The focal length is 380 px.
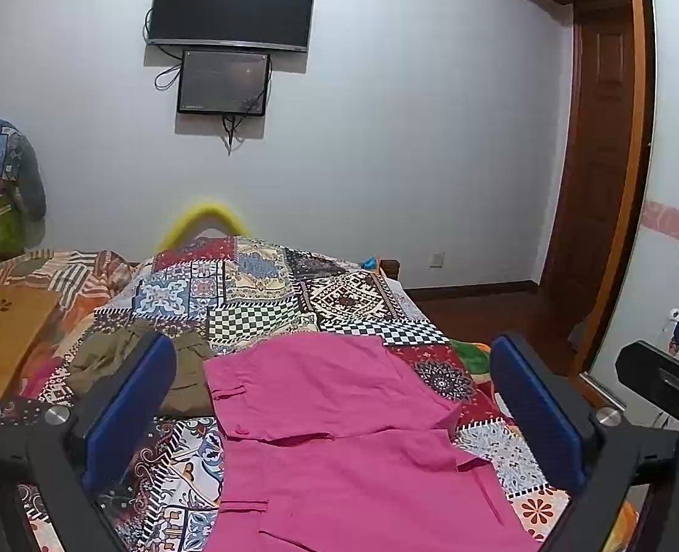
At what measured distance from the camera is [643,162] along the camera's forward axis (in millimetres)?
1012

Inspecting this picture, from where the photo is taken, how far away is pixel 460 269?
7.448ft

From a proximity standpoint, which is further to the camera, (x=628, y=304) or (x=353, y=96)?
(x=353, y=96)

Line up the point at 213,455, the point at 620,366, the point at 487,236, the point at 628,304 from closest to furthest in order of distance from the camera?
the point at 620,366, the point at 213,455, the point at 628,304, the point at 487,236

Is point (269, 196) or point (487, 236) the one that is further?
point (487, 236)

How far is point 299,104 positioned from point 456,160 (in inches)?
36.42

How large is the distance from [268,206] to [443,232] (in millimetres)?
1009

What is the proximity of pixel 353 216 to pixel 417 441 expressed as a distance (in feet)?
5.180

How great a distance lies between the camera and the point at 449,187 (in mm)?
2018

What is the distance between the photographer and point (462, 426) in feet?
1.709

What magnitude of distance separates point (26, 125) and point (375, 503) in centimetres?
202.1

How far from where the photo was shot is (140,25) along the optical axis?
4.137 feet

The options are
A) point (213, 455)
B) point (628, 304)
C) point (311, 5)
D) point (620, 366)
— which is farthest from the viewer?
point (311, 5)

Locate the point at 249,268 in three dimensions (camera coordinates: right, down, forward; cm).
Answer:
(-23.4, -1.8, 96.3)

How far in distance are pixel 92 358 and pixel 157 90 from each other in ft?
4.524

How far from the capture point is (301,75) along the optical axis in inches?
61.97

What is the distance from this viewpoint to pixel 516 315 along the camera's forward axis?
2130 mm

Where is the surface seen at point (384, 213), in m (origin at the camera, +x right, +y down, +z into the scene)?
(0.238, -0.327, 1.973)

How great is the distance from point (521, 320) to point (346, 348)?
1809 mm

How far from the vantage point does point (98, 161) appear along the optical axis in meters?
1.452

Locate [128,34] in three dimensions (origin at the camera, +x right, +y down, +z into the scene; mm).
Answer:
(-969, -1068, 1260)

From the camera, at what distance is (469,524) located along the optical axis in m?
0.313
